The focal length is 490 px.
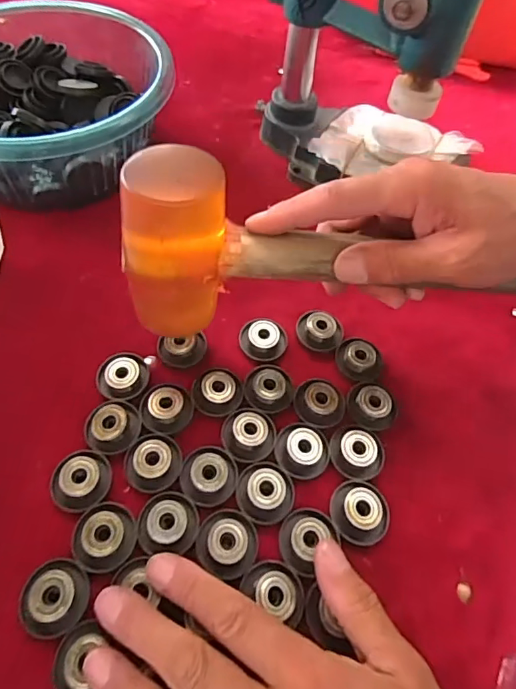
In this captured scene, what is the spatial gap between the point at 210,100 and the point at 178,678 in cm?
48.2

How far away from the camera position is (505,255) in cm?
23.9

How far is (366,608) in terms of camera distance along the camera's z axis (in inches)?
9.95

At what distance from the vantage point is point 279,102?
0.429m

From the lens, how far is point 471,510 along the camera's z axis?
0.311m

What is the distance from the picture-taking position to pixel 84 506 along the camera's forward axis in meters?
0.289

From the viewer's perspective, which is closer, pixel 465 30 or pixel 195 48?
pixel 465 30

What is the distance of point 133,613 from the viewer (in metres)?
0.251

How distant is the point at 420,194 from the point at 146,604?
0.237 metres

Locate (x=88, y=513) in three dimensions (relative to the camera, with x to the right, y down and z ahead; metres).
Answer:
(-0.094, 0.091, 0.288)

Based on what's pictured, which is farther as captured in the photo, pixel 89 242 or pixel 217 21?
pixel 217 21

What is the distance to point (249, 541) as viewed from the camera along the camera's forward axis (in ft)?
0.937

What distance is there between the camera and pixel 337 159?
0.405 metres

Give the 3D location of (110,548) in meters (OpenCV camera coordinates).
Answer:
(-0.077, 0.104, 0.275)

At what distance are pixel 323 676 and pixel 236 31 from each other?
638mm

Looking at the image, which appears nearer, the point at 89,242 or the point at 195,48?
the point at 89,242

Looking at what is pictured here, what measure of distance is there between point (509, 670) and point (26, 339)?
0.336 meters

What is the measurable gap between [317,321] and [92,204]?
0.705ft

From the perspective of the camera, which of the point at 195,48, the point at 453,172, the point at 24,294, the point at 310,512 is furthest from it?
the point at 195,48

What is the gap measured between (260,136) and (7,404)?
1.069 feet

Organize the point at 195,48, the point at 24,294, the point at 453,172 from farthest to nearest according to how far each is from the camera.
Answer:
the point at 195,48, the point at 24,294, the point at 453,172

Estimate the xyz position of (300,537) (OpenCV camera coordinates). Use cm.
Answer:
(2.3, 10.2, 28.7)

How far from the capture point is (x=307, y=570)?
283 millimetres
